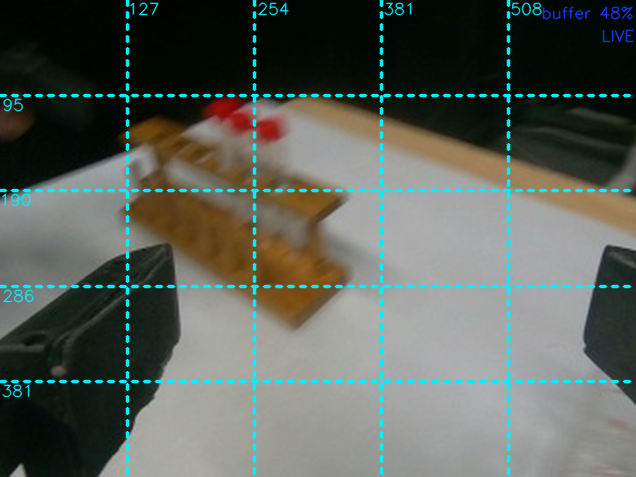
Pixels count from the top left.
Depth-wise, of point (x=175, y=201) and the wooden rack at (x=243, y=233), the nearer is the wooden rack at (x=243, y=233).
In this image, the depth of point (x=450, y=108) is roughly 1555 mm.
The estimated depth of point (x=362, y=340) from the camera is 308 mm.
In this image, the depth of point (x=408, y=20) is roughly 1443 mm.
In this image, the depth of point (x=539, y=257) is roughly 360 mm.
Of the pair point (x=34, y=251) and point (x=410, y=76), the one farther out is point (x=410, y=76).
